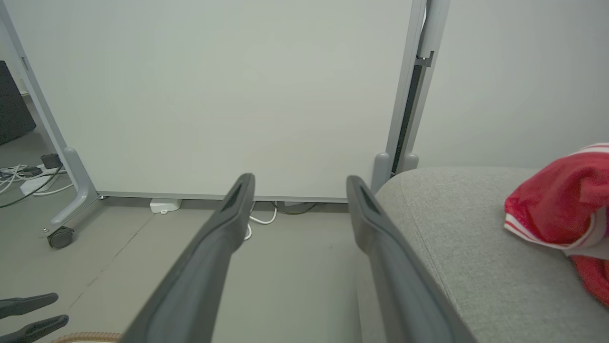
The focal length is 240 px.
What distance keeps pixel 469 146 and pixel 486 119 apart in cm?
7.9

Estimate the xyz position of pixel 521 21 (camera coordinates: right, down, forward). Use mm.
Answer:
(470, -322, 466)

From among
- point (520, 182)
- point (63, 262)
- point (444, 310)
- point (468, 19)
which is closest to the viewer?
point (444, 310)

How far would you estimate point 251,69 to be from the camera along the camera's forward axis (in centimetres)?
55.2

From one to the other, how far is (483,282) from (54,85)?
0.971 meters

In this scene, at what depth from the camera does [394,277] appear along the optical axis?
63mm

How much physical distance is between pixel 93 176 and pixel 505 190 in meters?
1.048

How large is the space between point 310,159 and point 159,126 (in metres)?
0.431

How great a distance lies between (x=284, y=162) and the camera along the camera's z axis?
26.70 inches

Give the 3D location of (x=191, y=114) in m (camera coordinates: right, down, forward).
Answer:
(-0.297, -0.149, 0.616)

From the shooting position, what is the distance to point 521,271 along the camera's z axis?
190 millimetres

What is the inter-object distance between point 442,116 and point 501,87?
14.4 cm

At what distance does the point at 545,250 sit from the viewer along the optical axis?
0.202 metres

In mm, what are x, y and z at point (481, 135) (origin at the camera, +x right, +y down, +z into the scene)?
(477, -94, 605)

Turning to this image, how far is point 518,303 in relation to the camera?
0.559ft

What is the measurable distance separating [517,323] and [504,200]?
0.524 ft

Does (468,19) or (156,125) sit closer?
(468,19)

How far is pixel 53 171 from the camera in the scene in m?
0.998

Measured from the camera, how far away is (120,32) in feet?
1.708

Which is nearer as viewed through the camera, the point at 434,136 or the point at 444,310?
the point at 444,310

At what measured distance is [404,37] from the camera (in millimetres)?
502

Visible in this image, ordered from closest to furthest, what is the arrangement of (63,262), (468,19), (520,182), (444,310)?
(444,310) → (520,182) → (468,19) → (63,262)
